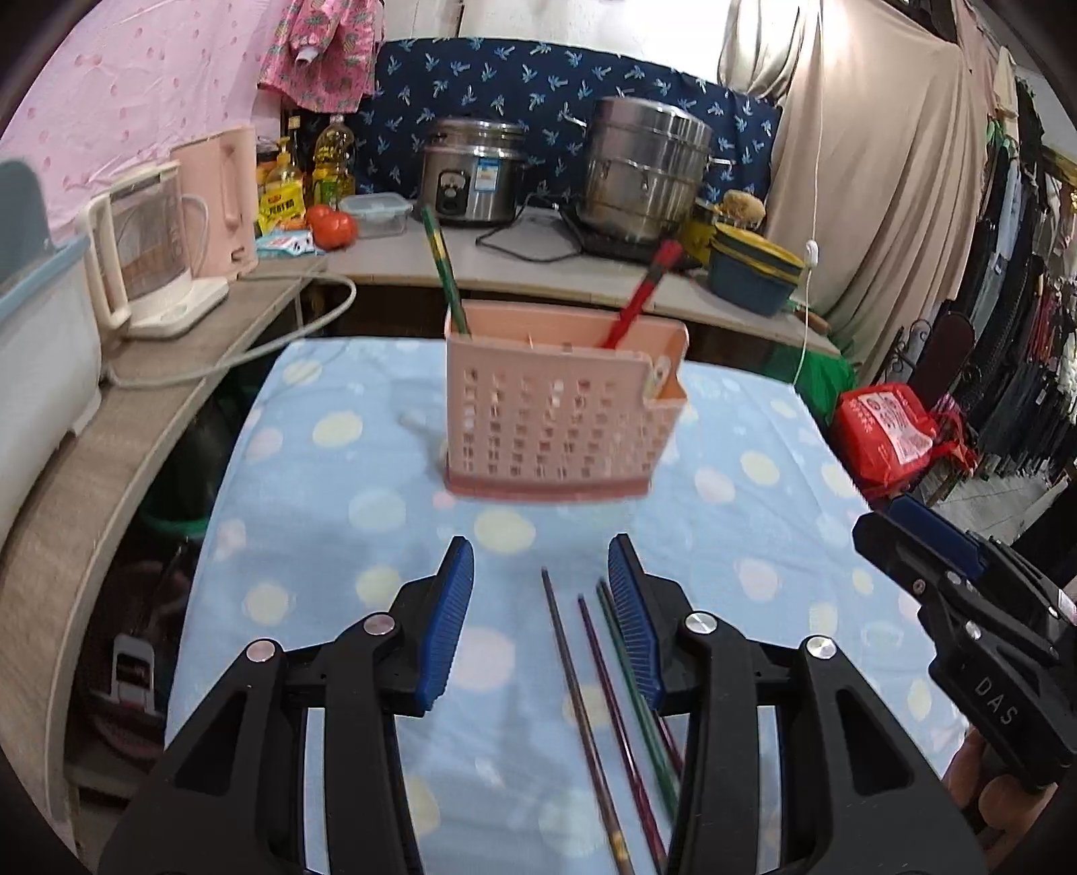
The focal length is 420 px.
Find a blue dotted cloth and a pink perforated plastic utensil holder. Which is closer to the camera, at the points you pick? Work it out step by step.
Blue dotted cloth: at (323, 485), depth ≈ 32.5 cm
Pink perforated plastic utensil holder: at (558, 410), depth ≈ 29.1 cm
Comparison: 29.1 < 32.5
Closer to the camera: pink perforated plastic utensil holder
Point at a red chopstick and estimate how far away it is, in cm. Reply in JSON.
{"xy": [640, 296], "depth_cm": 29.7}
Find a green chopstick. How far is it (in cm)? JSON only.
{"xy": [441, 268], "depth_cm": 26.7}
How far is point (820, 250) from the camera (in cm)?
96.5
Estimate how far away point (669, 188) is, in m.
0.72
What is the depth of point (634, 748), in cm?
20.3
